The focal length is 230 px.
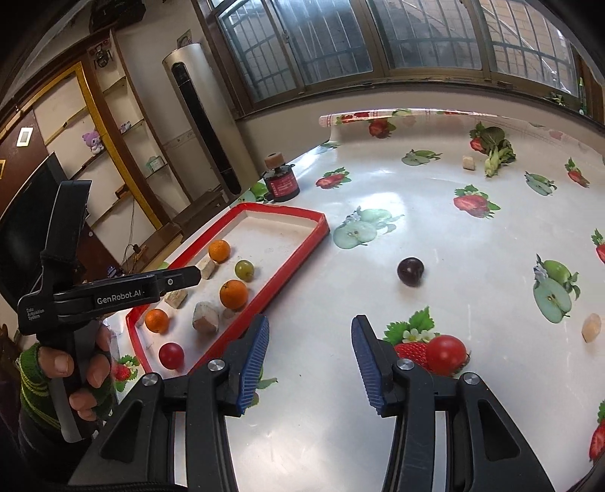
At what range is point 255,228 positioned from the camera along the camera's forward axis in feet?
1.27

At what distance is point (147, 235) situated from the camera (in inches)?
69.94

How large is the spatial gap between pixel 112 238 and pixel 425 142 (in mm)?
2261

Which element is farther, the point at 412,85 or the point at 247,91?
the point at 247,91

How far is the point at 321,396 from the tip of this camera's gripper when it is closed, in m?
0.09

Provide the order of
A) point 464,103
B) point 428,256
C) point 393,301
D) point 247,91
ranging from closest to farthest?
point 393,301 < point 428,256 < point 464,103 < point 247,91

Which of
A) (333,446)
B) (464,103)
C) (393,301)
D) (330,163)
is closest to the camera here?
(333,446)

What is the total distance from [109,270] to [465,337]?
2092mm

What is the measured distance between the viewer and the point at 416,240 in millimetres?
259

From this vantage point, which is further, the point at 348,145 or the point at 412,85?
the point at 412,85

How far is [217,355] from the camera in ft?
0.68

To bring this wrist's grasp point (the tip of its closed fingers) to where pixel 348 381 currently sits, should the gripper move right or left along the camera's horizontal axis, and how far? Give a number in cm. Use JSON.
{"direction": "right", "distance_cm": 3.2}

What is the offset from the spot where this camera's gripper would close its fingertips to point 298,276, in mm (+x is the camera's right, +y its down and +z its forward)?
(-13, -18, 150)

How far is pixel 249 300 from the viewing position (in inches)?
10.71

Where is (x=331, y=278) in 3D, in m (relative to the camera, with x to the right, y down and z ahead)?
(0.025, 0.020, 0.262)

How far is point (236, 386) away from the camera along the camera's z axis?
0.07 meters

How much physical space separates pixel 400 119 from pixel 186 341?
0.63 metres

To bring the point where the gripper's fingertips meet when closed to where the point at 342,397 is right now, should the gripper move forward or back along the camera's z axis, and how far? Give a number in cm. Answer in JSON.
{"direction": "forward", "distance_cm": 3.5}

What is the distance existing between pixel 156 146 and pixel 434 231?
210.7 centimetres

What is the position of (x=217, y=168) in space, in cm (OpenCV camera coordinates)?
(-79.7, -80.3, 181.0)

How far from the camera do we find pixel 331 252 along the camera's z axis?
0.29 meters

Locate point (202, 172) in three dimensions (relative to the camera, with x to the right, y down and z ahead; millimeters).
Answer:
(-1029, -849, 1971)

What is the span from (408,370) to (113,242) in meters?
2.28

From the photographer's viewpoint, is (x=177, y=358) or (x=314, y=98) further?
(x=314, y=98)

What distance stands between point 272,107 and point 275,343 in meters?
1.88

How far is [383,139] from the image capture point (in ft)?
1.68

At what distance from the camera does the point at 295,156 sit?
1.81 m
